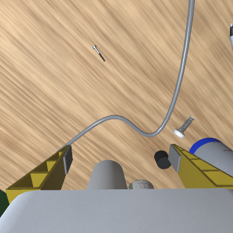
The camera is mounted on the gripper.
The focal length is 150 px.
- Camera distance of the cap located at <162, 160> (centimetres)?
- Looking through the camera, the cap located at <162, 160> is about 26.1 centimetres away.
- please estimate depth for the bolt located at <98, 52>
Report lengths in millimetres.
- In this image, the depth of the bolt located at <98, 52> is roughly 219 millimetres.
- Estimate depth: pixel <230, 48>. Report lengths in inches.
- From the lens, pixel <230, 48> is about 8.8 inches away.
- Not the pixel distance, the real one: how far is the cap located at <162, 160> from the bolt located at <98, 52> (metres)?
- distance from the cap located at <162, 160> to the bolt located at <98, 52> is roughly 0.204 metres
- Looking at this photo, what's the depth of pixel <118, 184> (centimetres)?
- From the lens, pixel <118, 184> is about 22.3 centimetres away.
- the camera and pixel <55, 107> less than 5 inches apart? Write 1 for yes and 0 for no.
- 0
